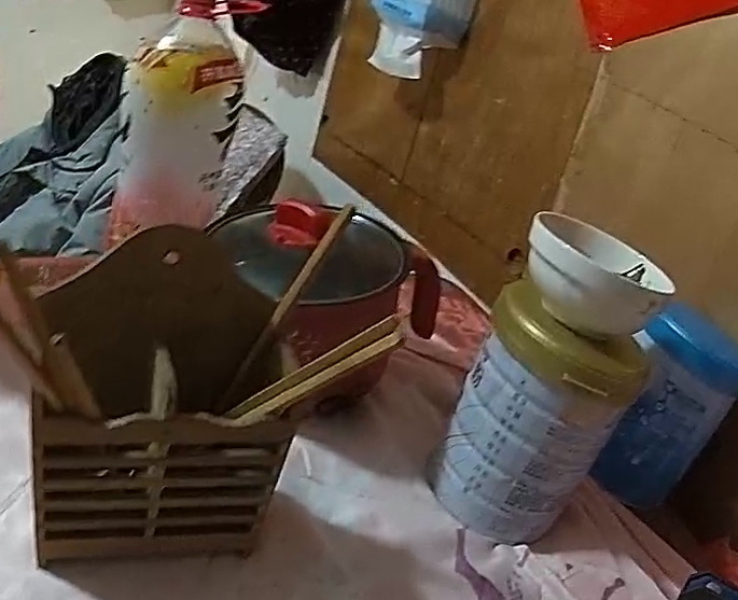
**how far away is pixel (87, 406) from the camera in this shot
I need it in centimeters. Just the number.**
29.5

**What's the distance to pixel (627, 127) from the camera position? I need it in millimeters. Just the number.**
743

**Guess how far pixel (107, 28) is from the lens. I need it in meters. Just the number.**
2.213

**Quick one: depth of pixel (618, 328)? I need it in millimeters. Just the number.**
452

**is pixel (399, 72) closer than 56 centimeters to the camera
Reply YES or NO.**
NO

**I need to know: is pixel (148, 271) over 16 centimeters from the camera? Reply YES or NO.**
YES

